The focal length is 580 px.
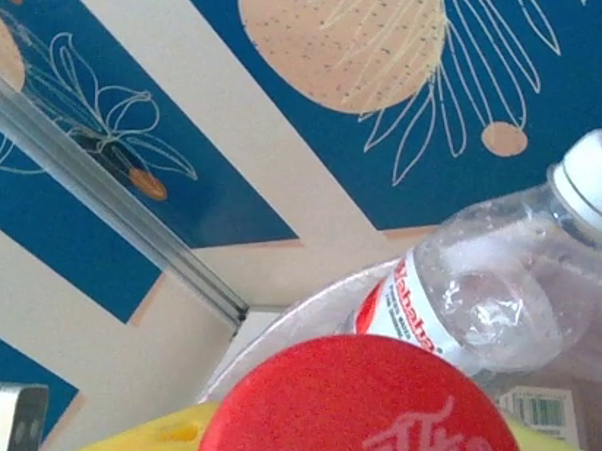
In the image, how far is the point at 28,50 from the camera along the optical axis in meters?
0.657

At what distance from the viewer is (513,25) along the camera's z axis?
36.2cm

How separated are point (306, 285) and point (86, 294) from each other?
12.11 inches

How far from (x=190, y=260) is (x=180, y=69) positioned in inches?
15.94

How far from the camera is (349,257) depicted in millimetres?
688

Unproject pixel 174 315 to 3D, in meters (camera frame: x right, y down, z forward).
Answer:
(-0.197, 0.142, 0.905)

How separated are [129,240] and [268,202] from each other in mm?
287

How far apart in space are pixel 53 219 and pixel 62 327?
0.483 ft

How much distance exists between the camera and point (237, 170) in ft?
2.149

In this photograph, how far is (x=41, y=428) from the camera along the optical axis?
0.289 metres

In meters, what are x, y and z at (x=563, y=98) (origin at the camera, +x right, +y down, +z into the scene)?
(0.180, -0.087, 0.386)

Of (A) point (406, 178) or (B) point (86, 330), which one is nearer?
(A) point (406, 178)

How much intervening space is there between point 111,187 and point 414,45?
0.545m

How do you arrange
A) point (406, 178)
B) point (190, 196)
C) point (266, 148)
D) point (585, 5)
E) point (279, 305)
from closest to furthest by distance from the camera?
point (585, 5)
point (406, 178)
point (266, 148)
point (190, 196)
point (279, 305)

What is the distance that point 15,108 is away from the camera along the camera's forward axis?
29.62 inches

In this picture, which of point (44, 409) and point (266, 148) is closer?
point (44, 409)

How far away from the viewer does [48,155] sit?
0.781 m

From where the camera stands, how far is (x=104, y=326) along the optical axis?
82.8 cm

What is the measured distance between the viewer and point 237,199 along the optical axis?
0.707 metres

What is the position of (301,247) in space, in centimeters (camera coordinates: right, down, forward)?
(0.2, 2.8, 72.5)

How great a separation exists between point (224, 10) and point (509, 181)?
273 mm

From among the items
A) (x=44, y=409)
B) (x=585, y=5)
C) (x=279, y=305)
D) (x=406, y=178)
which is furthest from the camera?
(x=279, y=305)

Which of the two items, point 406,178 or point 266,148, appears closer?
point 406,178
